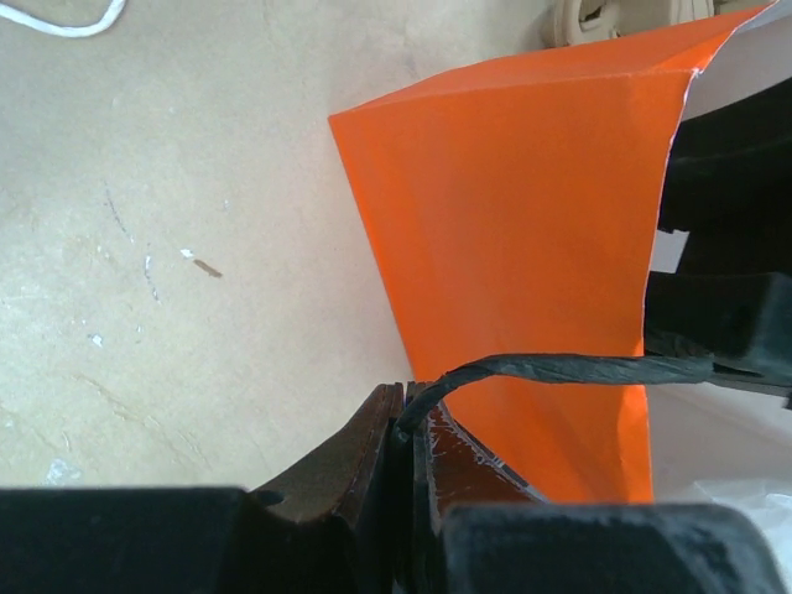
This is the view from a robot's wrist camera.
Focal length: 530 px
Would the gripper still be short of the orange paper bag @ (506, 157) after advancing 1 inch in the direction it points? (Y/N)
Y
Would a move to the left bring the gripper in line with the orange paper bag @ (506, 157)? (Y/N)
N
